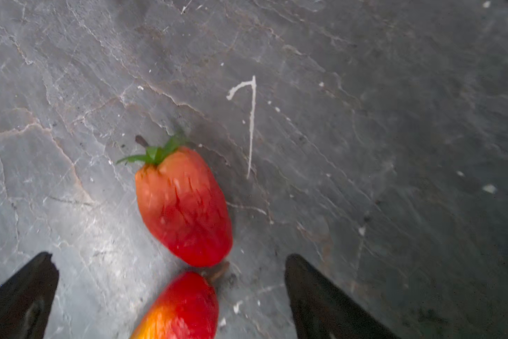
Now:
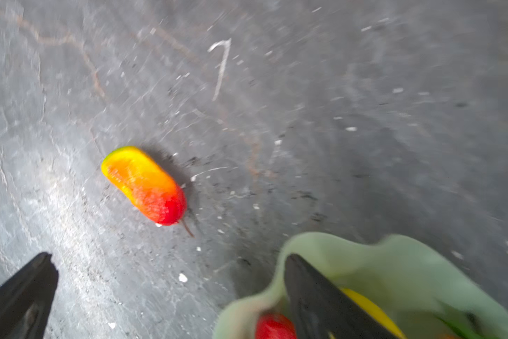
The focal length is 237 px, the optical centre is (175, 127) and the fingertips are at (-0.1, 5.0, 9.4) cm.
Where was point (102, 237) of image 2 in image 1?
out of view
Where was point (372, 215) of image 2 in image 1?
out of view
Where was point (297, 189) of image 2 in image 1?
[409, 307]
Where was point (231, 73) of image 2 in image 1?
[268, 128]
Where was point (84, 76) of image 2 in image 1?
[60, 175]
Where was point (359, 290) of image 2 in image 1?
out of view
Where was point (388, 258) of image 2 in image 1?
out of view
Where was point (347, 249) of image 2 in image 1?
out of view
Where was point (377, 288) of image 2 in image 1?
out of view
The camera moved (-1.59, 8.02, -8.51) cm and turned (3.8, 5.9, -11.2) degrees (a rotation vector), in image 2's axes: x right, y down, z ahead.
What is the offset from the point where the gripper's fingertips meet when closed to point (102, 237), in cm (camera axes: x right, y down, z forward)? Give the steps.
In image 1: out of view, so can't triangulate
Estimated depth: about 22.5 cm
Right of the camera: about -6.9 cm
Down from the camera: about 9.8 cm
Offset = (right, down, depth) - fingertips = (-6.9, 9.8, 22.5) - (-0.1, 5.0, 9.4) = (-6.8, 4.8, 13.1) cm
Between the fingers? no
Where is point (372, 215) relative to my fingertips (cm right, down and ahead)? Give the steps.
In image 1: out of view, so can't triangulate
Estimated depth: about 22.9 cm
Right of the camera: about 19.2 cm
Down from the camera: about 8.0 cm
Offset = (right, down, depth) - fingertips = (19.2, 8.0, 22.9) - (-0.1, 5.0, 9.4) = (19.3, 3.0, 13.5) cm
Between the fingers? no
